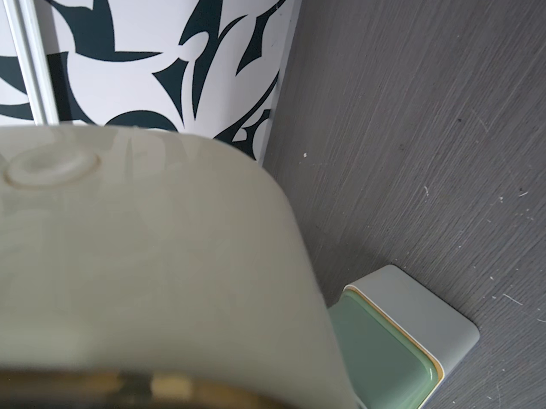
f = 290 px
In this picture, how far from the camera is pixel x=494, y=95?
33.7 centimetres.
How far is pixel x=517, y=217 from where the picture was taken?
34.8 centimetres.
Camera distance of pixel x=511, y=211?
35.1 centimetres.
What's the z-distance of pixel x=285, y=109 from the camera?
58.2 centimetres.
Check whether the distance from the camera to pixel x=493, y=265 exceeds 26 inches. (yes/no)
No.
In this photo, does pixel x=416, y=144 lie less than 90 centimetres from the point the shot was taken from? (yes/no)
Yes.
